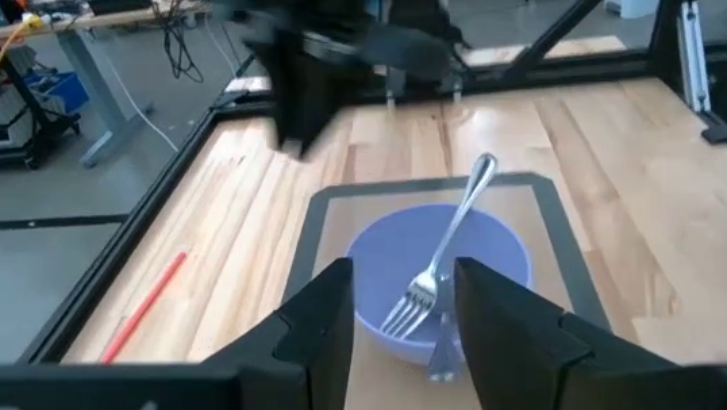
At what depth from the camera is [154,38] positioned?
431.2cm

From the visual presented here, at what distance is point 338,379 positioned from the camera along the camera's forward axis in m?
0.081

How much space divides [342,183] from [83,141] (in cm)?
298.1

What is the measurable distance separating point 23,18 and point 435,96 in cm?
234.0

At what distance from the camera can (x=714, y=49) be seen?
26.48 inches

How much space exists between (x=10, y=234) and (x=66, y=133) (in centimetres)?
107.4

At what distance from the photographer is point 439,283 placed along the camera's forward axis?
38.3 centimetres

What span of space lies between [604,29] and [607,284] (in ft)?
9.643

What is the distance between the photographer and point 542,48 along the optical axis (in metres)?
0.673

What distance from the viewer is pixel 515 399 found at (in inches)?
2.88

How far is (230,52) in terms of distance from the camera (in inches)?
137.19

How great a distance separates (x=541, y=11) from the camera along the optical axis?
336.0 cm

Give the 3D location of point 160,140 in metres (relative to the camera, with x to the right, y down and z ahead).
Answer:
(-1.285, -0.410, 2.762)

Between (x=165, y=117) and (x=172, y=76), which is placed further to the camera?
(x=172, y=76)

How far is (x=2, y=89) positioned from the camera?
2541mm

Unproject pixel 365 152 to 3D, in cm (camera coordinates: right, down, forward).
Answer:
(0.3, -7.6, 63.5)

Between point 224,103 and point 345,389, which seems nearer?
point 345,389

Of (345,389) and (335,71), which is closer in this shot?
(345,389)

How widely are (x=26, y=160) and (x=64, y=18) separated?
1102 millimetres

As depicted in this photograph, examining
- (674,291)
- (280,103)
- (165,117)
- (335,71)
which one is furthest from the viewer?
(165,117)

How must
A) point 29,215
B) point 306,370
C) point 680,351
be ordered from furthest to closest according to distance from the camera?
point 29,215, point 680,351, point 306,370

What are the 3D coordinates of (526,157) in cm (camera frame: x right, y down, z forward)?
(21.1, -6.1, 56.4)

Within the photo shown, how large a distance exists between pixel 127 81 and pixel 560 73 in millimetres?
3738
